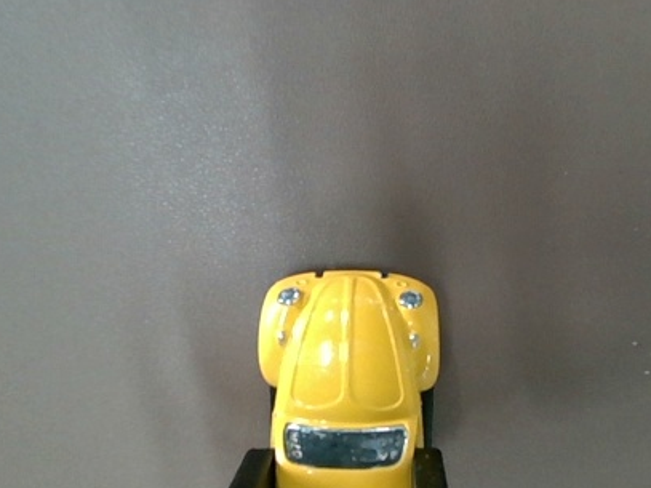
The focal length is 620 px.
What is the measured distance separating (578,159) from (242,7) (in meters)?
0.101

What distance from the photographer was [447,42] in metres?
0.167

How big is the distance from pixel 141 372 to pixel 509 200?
0.383 feet

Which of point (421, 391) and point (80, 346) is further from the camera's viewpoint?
point (80, 346)

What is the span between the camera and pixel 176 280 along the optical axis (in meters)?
0.180

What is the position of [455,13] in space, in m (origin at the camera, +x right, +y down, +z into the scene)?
(0.035, -0.062, 0.165)

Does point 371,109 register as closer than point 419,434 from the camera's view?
No

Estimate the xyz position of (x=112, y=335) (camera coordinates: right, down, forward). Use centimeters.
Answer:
(-6.1, 2.6, 18.3)

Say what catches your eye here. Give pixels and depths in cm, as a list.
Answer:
- yellow beetle car (346, 474): 13.8 cm

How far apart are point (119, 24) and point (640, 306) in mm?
166

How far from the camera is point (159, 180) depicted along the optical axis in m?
0.176

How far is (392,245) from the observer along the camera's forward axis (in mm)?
175

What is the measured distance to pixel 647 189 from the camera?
0.169 meters

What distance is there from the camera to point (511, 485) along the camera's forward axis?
7.20 inches

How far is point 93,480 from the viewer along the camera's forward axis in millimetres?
190

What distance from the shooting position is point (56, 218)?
0.179m

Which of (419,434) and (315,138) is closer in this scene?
(419,434)

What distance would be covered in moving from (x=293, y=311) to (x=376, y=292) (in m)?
0.022
